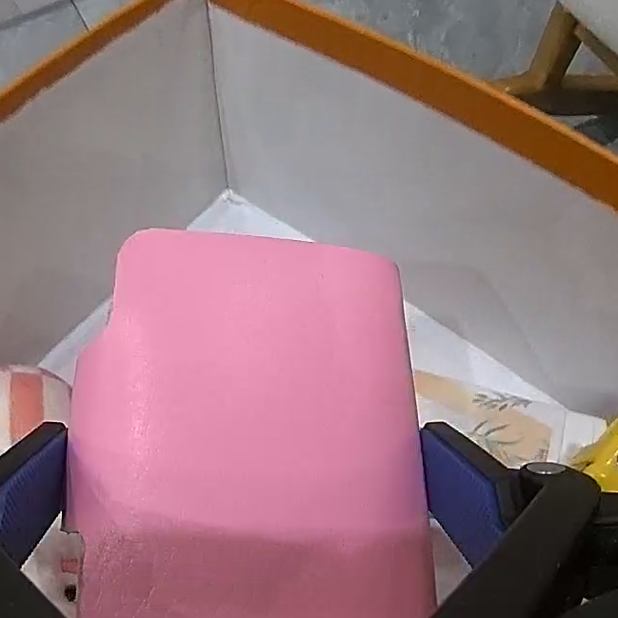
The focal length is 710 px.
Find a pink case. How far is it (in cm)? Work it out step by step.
Location: (245, 460)
Edge pixels: (70, 443), (417, 435)
Apparent size = √((417 − 70)² + (443 − 435)²) = 347 px
Actual size ≈ 7.1 cm
Depth = focal length × actual size ÷ apparent size = 710 × 7.1 ÷ 347 = 14.5 cm
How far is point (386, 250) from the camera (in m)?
0.264
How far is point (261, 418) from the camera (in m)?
0.138
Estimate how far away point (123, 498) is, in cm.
12.7
